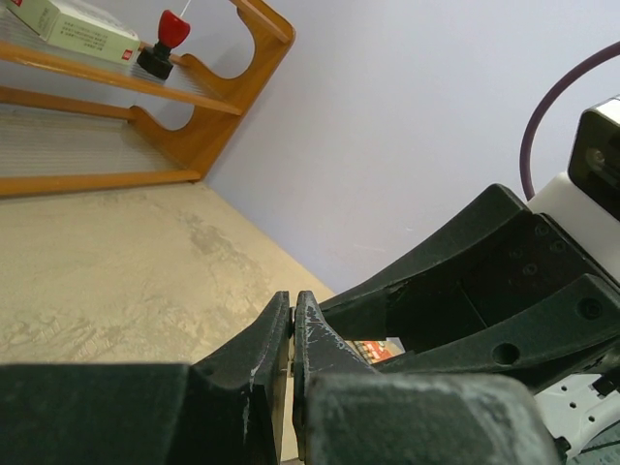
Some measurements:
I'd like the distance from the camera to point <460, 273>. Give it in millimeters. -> The camera is 181 millimeters from point <460, 273>.
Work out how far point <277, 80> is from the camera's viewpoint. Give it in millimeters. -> 659 millimeters, roughly.
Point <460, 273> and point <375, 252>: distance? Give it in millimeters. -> ~516 millimeters
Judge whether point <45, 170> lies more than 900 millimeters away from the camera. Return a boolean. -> false
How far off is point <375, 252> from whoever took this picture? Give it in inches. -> Approximately 27.4 inches.
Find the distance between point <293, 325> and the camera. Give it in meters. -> Approximately 0.122 meters.
